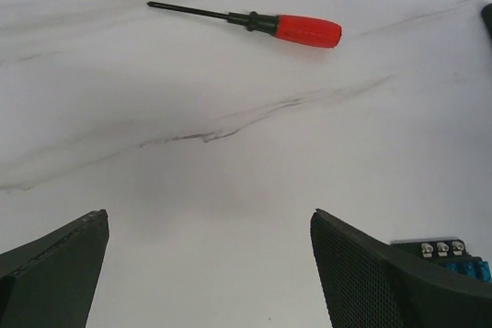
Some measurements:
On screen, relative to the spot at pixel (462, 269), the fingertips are higher.
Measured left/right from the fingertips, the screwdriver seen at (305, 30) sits 8.9 cm right.
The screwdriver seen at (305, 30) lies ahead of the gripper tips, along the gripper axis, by 20.5 cm.
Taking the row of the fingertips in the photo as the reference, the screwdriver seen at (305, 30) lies above it.
